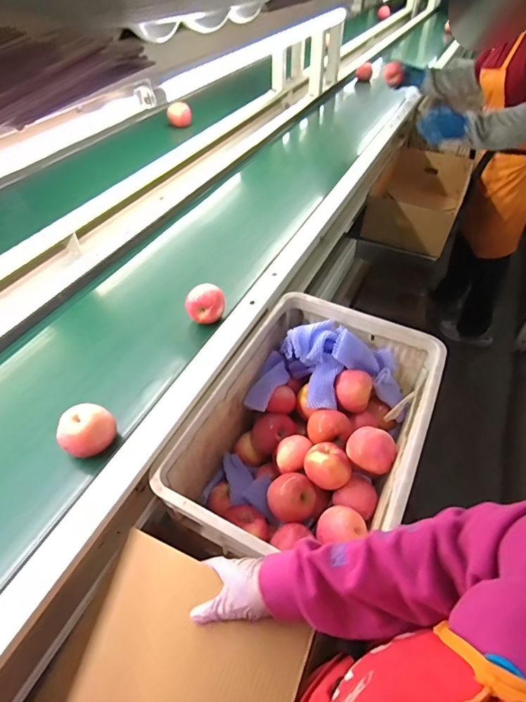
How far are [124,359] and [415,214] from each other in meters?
1.039

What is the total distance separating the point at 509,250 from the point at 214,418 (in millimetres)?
1540

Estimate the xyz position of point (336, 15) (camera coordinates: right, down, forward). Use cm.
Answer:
(28.0, -127.7, 156.9)

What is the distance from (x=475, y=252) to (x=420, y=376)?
120.4 cm

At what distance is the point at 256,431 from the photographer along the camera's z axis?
2.734 ft

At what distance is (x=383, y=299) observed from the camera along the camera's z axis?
1.706 metres

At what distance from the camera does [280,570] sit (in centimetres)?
43.2

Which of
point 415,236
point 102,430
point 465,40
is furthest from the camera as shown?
point 465,40

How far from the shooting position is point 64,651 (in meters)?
0.526

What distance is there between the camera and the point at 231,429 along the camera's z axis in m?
0.819

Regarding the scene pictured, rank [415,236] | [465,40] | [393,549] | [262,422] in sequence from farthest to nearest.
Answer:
[465,40]
[415,236]
[262,422]
[393,549]

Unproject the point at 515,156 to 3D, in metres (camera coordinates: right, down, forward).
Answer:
(0.823, -0.635, 1.345)

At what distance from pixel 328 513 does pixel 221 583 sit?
22.4 cm

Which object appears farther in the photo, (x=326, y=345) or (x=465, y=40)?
(x=465, y=40)

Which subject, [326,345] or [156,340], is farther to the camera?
[156,340]

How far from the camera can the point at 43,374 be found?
0.786 meters

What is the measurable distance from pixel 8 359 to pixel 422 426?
76.9 centimetres

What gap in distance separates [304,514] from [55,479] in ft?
1.498

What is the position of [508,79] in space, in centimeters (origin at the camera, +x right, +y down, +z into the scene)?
(79.9, -88.4, 134.3)

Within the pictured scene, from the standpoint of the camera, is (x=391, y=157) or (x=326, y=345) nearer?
(x=326, y=345)

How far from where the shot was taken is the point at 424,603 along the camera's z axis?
0.354 metres

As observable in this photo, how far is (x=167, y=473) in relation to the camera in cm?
65.2

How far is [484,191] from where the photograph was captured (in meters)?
1.519
